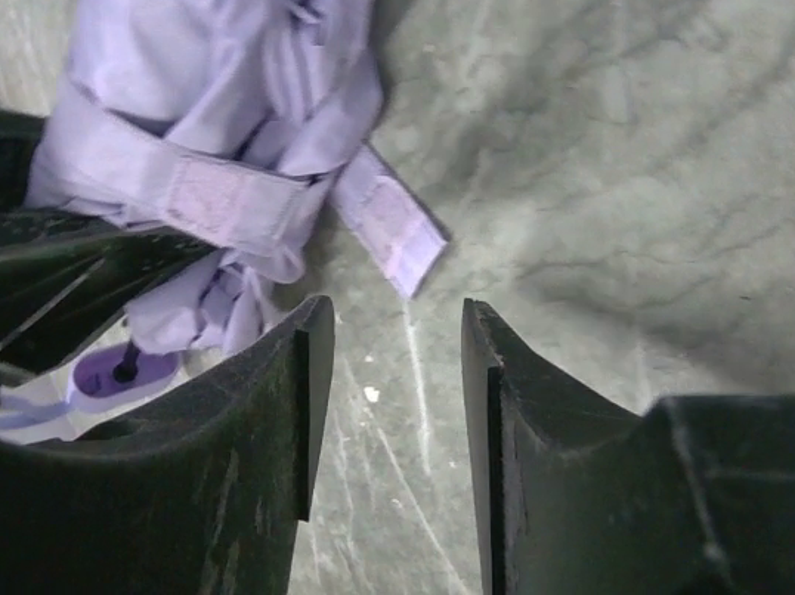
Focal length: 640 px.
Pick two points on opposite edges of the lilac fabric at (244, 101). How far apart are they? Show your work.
Real size ≈ 9.7 cm
Opposite edges: (36, 154), (375, 69)
Size in the image = √((375 − 36)² + (154 − 69)²) = 349 px
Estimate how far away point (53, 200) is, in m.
0.183
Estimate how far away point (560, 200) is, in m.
0.141
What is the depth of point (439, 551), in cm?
22.8
